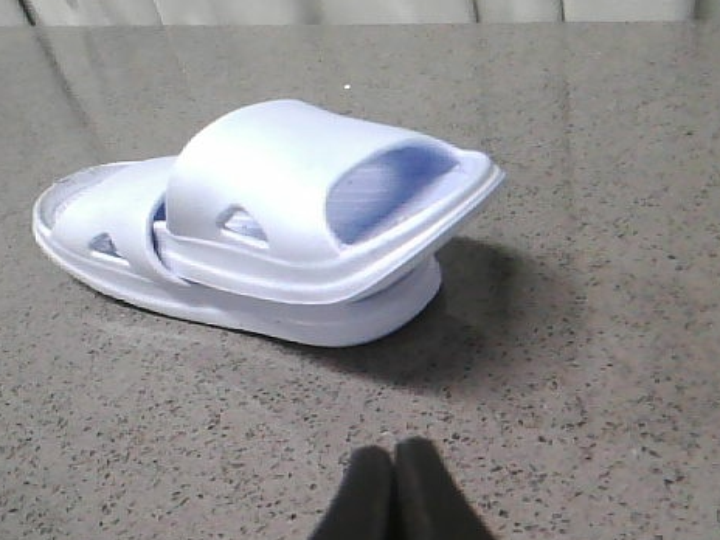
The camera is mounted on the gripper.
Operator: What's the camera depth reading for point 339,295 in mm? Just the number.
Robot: 269
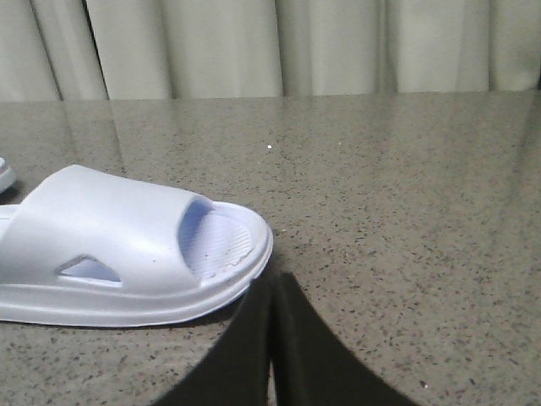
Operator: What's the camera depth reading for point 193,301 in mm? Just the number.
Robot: 201
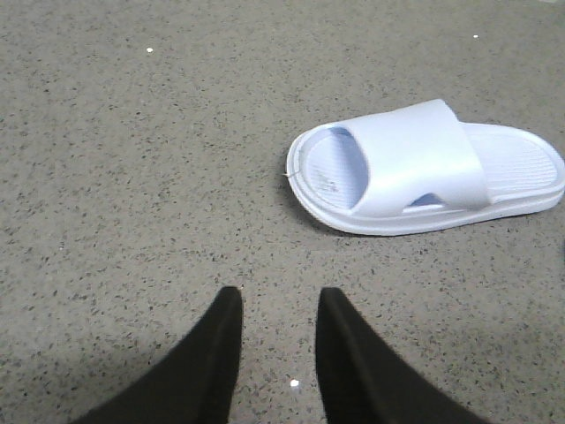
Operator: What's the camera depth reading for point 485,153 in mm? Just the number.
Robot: 347
